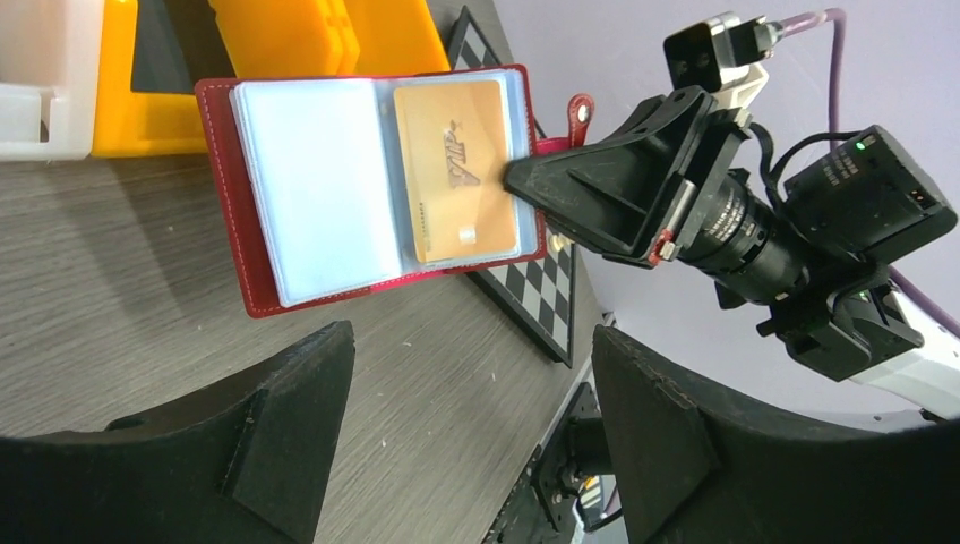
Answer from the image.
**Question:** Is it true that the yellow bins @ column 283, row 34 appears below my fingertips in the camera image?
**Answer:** No.

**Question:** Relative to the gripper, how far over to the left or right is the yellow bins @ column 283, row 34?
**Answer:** Should be 109 millimeters to the left.

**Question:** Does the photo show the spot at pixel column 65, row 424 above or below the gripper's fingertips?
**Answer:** In the photo, the spot at pixel column 65, row 424 is below the gripper's fingertips.

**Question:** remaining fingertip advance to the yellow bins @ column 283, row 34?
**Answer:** Looks like 203 millimeters.

